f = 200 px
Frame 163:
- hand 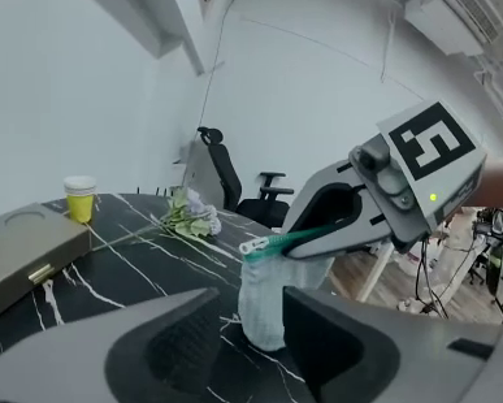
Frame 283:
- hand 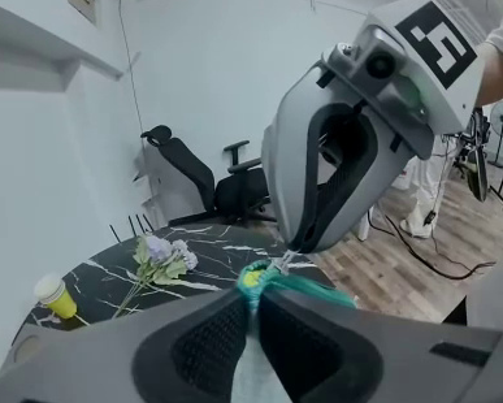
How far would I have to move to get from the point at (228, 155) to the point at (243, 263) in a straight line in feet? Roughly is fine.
Approx. 5 ft
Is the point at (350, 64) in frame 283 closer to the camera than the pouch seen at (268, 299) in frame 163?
Yes
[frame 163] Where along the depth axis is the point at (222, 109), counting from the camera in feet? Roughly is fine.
Approx. 6 ft
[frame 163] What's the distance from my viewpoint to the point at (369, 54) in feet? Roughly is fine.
Approx. 5 ft
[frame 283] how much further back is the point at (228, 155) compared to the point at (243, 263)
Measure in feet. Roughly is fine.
Approx. 4 ft
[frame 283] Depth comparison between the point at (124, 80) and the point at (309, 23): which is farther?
The point at (309, 23)
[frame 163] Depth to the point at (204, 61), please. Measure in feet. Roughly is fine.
Approx. 4 ft
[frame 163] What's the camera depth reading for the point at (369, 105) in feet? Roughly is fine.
Approx. 6 ft
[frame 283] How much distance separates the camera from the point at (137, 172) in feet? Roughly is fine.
Approx. 5 ft
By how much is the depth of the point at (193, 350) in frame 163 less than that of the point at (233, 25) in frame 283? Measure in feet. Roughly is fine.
4 ft
